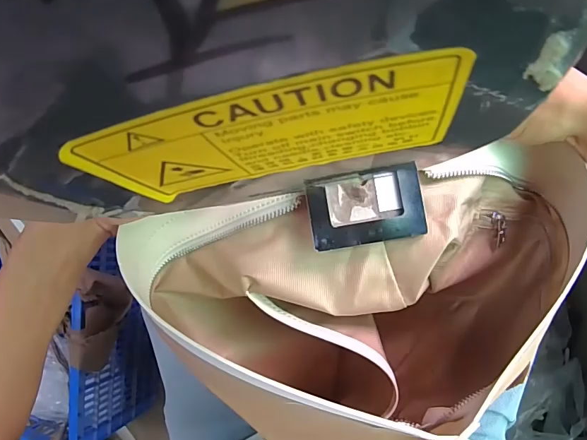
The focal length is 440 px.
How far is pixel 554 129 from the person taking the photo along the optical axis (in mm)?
218

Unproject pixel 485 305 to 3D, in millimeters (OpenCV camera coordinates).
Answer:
(179, 78, 372)

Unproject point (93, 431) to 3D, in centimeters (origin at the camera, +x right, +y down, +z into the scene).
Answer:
(-42.2, 44.8, 77.4)

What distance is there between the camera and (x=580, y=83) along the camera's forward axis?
205mm

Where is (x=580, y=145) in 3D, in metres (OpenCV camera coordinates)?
(0.181, -0.048, 0.229)

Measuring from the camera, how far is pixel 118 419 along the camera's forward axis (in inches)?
35.11

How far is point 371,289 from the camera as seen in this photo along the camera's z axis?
0.809 ft

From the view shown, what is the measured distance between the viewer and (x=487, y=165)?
0.808 feet

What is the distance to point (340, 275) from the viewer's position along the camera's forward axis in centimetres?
25.1

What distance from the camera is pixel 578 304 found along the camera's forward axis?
849 mm

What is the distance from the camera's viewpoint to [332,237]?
0.777ft

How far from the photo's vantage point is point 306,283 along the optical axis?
25.4cm
